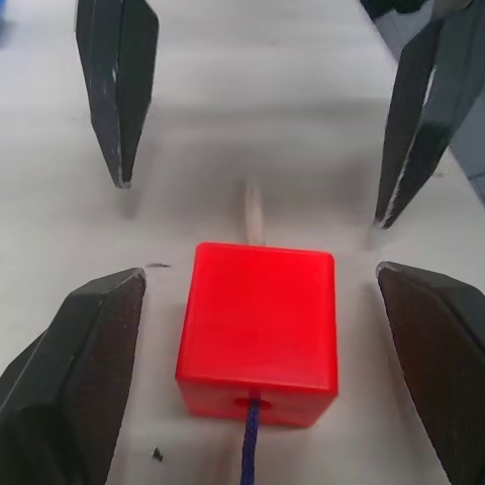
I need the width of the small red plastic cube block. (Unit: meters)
0.029 m

